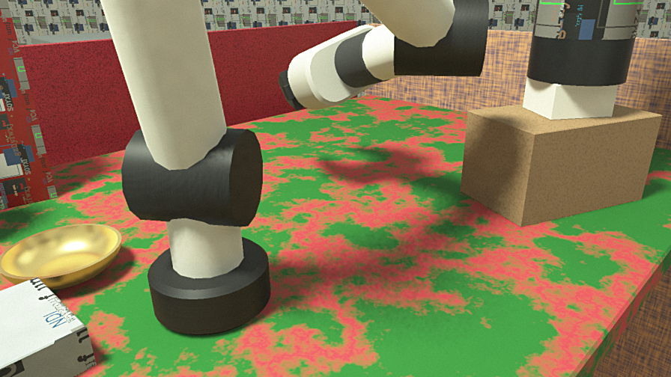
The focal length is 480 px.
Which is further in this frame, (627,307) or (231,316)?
(627,307)

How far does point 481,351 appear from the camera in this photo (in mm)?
298

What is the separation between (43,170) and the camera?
510mm

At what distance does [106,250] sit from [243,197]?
174 mm

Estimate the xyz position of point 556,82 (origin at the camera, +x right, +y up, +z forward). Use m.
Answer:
(0.202, 0.097, 0.443)

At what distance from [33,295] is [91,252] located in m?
0.10

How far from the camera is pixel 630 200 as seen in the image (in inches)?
19.53

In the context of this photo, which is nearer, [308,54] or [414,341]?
[414,341]

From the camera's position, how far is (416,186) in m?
0.54

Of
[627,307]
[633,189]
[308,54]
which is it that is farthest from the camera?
[633,189]

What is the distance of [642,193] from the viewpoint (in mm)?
499

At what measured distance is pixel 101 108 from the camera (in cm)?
69.9

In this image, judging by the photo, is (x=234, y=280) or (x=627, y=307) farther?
(x=627, y=307)

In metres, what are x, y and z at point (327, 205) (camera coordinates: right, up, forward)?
(-0.008, -0.017, 0.500)

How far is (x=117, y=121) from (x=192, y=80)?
52.9cm

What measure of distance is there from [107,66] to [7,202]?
0.27 m

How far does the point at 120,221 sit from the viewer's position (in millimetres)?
470

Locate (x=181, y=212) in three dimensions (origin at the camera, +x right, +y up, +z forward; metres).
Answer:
(-0.093, -0.015, 0.290)

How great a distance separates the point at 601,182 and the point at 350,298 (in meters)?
0.29

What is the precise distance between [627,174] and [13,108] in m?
0.61

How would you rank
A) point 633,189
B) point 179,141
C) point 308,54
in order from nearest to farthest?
point 179,141, point 308,54, point 633,189

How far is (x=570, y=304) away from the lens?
0.34m

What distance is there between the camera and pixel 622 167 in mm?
473
